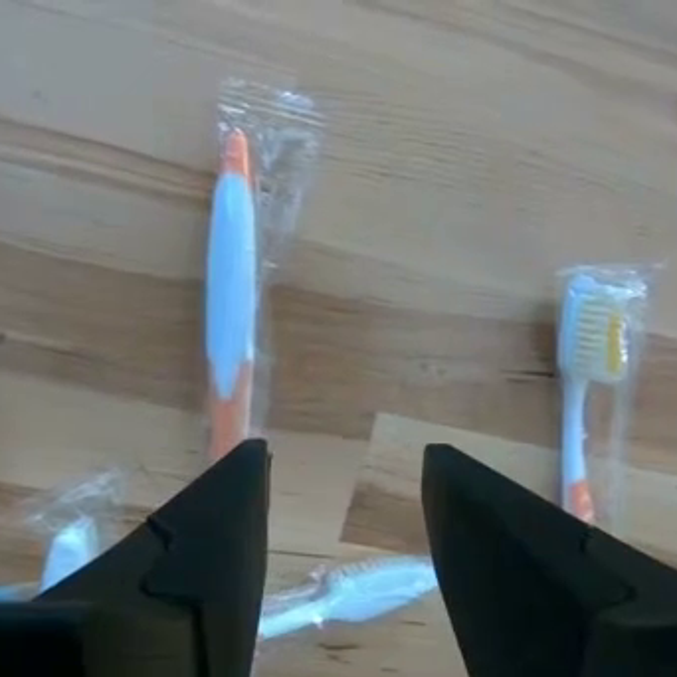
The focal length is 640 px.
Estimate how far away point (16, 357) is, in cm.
17.8
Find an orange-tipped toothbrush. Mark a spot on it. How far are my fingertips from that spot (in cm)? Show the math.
Where the fingertips would meet: pixel (342, 473), depth ~ 11.0 cm
Orange-tipped toothbrush: pixel (232, 228), depth ~ 18.0 cm
Forward = object depth - fingertip depth = 18.0 - 11.0 = 7.0 cm
Right of the fingertips ~ -2.4 cm
Down from the fingertips ~ -5.6 cm
Distance = sqrt(forward**2 + right**2 + down**2) = sqrt(7.0**2 + (-2.4)**2 + (-5.6)**2) = 9.3 cm
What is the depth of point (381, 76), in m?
0.177
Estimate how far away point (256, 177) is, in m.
0.178
